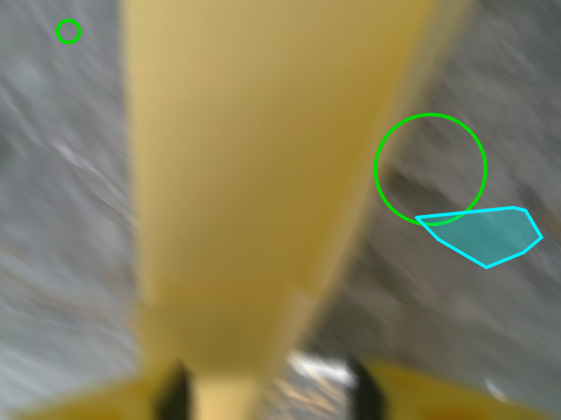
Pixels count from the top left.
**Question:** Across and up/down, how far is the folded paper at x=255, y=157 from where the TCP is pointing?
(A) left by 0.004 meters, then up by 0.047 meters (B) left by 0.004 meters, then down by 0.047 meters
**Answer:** (A)

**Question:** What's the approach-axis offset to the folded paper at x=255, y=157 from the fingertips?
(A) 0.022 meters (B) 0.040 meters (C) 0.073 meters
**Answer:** (A)

